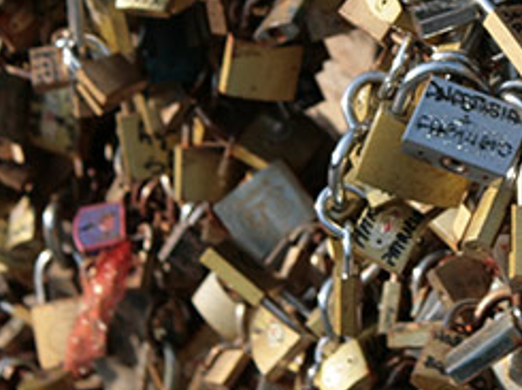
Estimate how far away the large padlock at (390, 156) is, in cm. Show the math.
Opposite edges: (363, 138), (470, 183)
Actual size ~ 4.5 cm
Size in the image = sqrt((470 - 363)**2 + (183 - 138)**2) = 116 px
Focal length ~ 3560 px
Distance = focal length * actual size / size in the image = 3560 * 4.5 / 116 = 138.1 cm
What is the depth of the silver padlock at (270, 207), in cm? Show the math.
Opposite edges: (234, 242), (302, 185)
Actual size ~ 3.8 cm
Size in the image = sqrt((302 - 234)**2 + (242 - 185)**2) = 89 px
Distance = focal length * actual size / size in the image = 3560 * 3.8 / 89 = 152.0 cm
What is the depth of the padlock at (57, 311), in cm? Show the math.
Opposite edges: (51, 251), (41, 369)
Actual size ~ 5.6 cm
Size in the image = sqrt((51 - 41)**2 + (369 - 251)**2) = 118 px
Distance = focal length * actual size / size in the image = 3560 * 5.6 / 118 = 168.9 cm
